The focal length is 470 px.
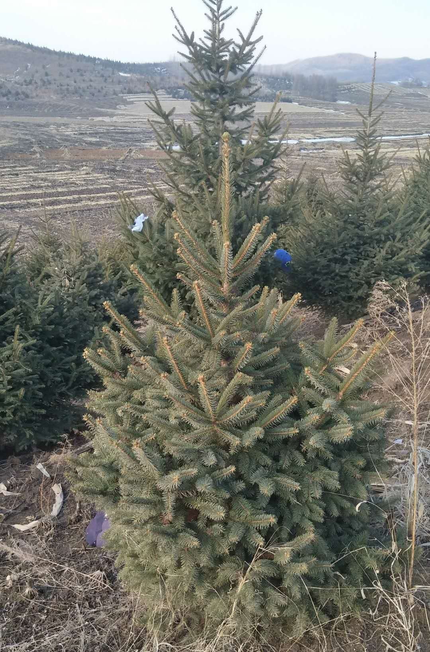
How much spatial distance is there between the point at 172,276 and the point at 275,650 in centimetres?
469

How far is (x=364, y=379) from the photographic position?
2.32 m

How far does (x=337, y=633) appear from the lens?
7.68 ft

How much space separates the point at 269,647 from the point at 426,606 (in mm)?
893

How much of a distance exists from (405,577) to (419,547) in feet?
0.65

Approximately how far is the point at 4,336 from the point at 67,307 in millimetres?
934

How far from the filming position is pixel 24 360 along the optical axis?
4078 millimetres

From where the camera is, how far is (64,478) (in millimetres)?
3686

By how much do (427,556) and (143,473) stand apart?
1899 millimetres

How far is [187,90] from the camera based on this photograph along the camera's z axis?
6.86 meters

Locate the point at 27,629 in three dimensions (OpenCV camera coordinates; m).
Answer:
(-1.01, 1.63, 2.52)

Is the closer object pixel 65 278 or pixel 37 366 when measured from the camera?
pixel 37 366

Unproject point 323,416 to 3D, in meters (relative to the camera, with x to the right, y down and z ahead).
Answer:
(0.53, 0.44, 2.28)

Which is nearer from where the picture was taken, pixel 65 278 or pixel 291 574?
pixel 291 574

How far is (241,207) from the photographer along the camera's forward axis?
6.04 metres

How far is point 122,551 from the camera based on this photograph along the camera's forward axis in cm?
249

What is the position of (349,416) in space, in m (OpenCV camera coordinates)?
(0.66, 0.44, 2.31)

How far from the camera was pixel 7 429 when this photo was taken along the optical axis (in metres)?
4.10

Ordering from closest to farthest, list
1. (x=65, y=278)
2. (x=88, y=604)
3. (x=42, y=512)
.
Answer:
(x=88, y=604) < (x=42, y=512) < (x=65, y=278)

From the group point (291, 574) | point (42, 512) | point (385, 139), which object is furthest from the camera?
point (385, 139)

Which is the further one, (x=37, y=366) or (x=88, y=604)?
(x=37, y=366)

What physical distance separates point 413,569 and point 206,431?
1506 mm

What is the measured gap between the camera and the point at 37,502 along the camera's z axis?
138 inches
